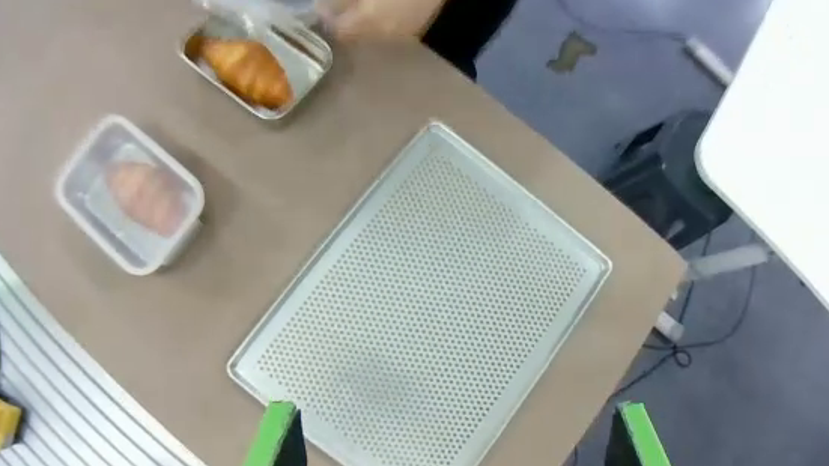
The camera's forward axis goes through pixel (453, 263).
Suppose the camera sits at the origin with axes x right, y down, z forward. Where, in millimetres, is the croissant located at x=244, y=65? (-260, -246, 609)
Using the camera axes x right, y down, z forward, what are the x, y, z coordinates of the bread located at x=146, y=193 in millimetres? (-365, -84, 572)
